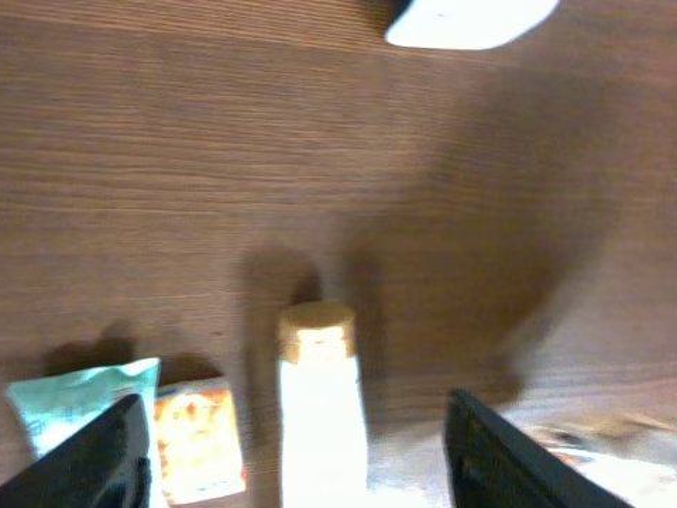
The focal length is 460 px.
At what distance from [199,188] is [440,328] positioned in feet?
0.683

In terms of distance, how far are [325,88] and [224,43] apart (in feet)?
0.225

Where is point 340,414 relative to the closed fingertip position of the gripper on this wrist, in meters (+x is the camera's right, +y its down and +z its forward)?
(0.010, 0.061, 0.177)

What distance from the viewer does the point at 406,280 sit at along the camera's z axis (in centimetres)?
34.3

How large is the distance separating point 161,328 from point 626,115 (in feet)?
1.305

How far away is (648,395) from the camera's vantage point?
45.7 cm

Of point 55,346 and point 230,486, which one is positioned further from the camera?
point 230,486

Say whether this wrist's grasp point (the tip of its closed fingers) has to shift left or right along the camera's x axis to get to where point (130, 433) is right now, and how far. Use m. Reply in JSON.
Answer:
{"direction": "left", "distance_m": 0.031}

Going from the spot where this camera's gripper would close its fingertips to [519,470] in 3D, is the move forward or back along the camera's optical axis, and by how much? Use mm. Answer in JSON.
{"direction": "back", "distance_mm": 26}

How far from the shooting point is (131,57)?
25.5 centimetres

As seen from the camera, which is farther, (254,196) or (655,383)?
(655,383)

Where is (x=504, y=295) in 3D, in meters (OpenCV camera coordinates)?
(0.131, 0.033, 0.377)

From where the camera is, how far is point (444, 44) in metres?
0.313

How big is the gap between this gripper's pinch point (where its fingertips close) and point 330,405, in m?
0.177

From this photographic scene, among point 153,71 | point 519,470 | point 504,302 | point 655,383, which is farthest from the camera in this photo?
point 655,383

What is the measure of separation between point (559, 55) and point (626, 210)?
14.6 centimetres

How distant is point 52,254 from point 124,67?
0.386 feet

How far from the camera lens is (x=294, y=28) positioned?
11.25 inches

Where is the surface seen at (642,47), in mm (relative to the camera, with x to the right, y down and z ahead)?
(243, -166, 386)

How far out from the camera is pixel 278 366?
0.318 meters

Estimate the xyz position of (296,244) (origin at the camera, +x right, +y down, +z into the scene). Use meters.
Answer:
(-0.029, -0.006, 0.309)

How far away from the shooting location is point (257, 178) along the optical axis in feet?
0.959

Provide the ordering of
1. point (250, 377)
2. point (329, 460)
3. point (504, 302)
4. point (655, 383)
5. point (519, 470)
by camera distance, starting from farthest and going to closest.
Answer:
point (655, 383) > point (504, 302) > point (250, 377) > point (329, 460) > point (519, 470)

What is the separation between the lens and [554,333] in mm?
402

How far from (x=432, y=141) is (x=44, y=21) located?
0.251 meters

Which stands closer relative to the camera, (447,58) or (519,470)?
(519,470)

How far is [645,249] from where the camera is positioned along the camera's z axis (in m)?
0.424
